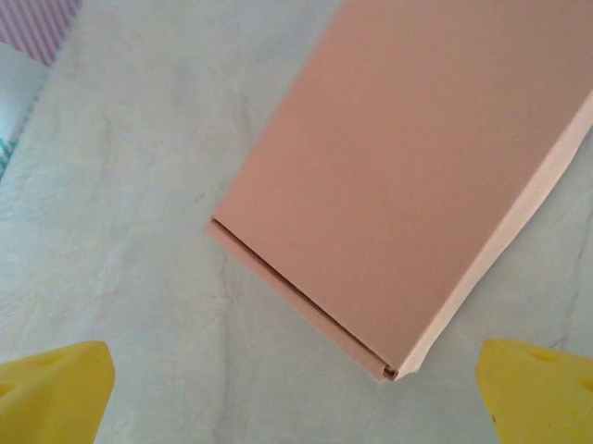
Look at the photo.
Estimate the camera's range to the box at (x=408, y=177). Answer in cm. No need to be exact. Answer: 13 cm
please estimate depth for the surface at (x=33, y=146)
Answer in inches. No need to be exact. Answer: 14 in
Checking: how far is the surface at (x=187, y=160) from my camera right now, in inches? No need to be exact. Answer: 9 in
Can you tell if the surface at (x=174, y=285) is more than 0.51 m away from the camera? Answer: no
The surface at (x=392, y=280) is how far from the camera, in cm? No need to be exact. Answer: 12 cm
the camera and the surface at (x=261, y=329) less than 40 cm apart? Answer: yes
